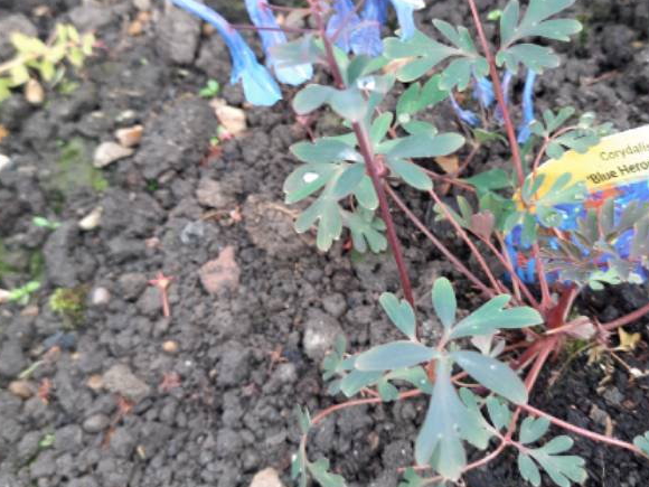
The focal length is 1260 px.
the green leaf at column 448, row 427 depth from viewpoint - 0.25 metres.
